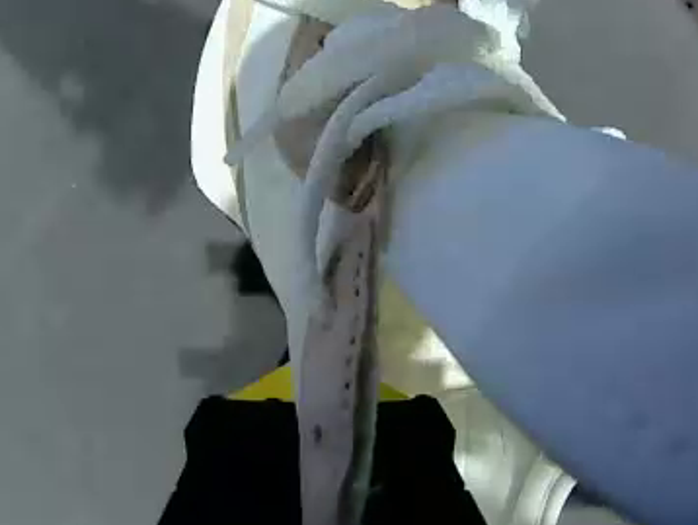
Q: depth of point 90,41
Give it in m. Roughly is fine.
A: around 0.19 m
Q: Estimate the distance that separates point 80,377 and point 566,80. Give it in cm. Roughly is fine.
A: around 36 cm
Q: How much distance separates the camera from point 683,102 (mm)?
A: around 218 mm
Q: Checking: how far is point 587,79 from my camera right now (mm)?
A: around 211 mm
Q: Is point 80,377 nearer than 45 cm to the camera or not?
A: yes
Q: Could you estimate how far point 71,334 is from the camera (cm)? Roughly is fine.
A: around 21 cm
